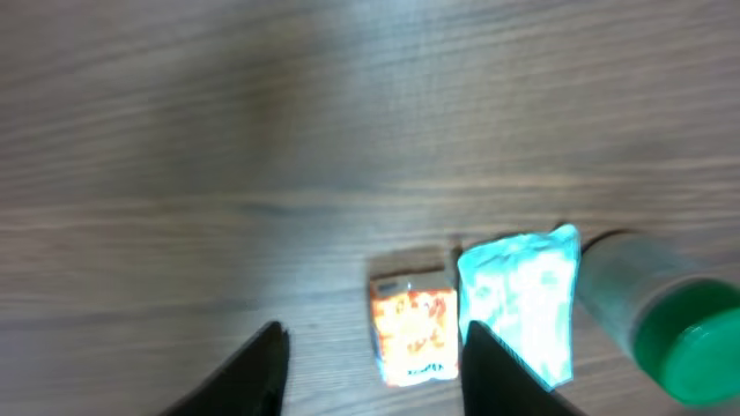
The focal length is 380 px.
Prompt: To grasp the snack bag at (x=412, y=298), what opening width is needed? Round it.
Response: 0.05 metres.

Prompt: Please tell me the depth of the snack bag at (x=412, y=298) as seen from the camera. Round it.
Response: 0.23 metres.

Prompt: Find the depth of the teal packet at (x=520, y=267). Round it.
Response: 0.23 metres.

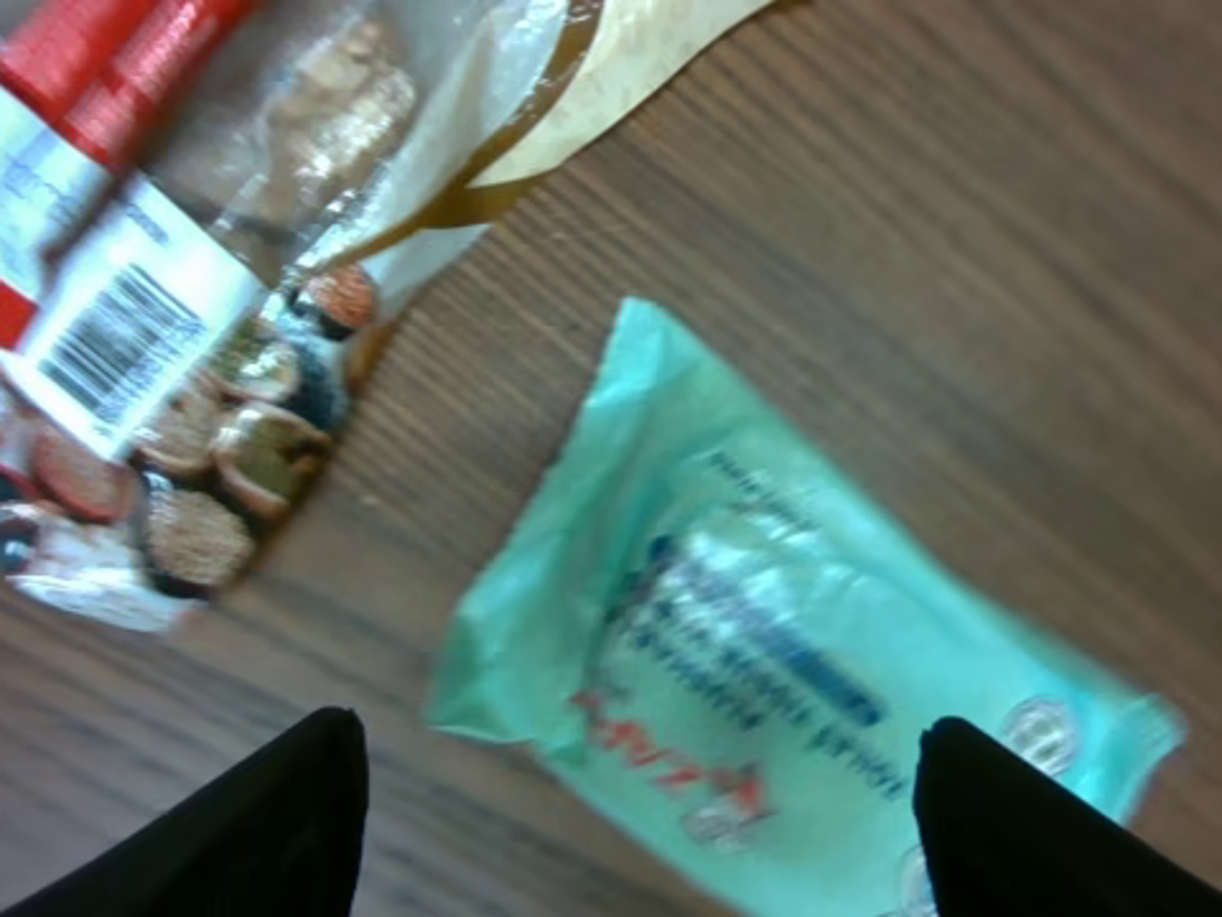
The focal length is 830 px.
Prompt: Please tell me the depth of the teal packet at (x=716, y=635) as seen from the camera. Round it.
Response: 0.15 metres.

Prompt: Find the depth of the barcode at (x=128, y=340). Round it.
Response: 0.13 metres.

